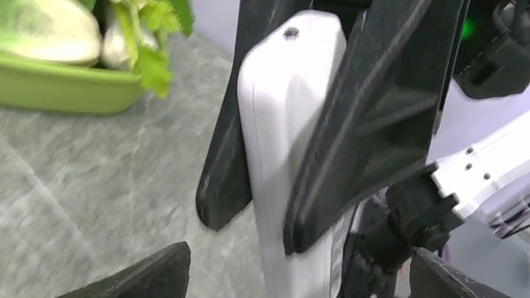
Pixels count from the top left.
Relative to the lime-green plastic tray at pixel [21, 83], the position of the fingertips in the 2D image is lower.
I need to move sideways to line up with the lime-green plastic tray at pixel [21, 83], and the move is 27.6 centimeters left.
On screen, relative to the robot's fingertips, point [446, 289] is lower.
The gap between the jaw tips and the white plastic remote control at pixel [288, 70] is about 7.3 centimeters.
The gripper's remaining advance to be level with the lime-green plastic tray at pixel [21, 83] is 24.7 centimeters.
